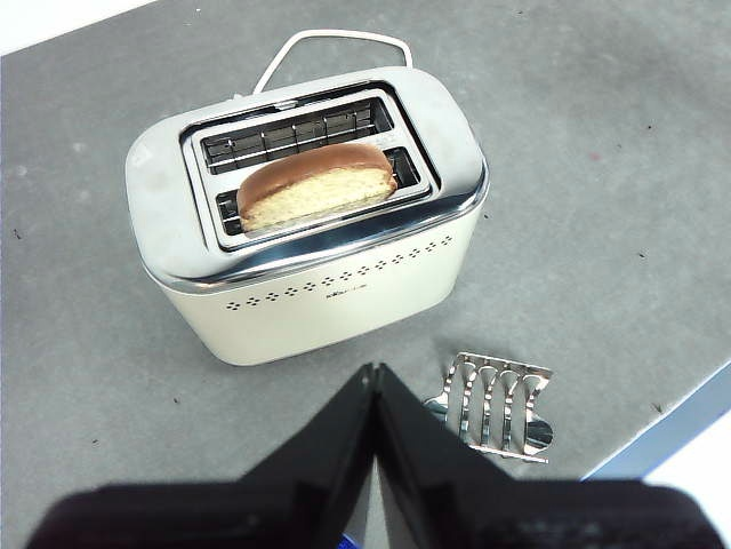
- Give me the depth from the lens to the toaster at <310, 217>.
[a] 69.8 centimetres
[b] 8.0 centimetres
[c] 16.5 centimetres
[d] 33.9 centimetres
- [d] 33.9 centimetres
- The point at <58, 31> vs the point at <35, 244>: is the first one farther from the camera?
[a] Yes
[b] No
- [a] Yes
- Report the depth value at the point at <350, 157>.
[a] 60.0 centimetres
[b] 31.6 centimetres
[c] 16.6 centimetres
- [b] 31.6 centimetres
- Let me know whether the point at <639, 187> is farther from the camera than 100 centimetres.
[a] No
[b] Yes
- [a] No
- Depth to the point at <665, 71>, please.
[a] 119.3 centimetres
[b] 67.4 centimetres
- [b] 67.4 centimetres
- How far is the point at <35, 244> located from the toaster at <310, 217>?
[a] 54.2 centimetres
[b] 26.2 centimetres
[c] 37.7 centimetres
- [c] 37.7 centimetres
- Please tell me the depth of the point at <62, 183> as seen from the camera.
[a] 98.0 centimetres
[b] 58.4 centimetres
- [b] 58.4 centimetres
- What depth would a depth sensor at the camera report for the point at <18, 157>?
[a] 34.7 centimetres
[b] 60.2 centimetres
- [b] 60.2 centimetres
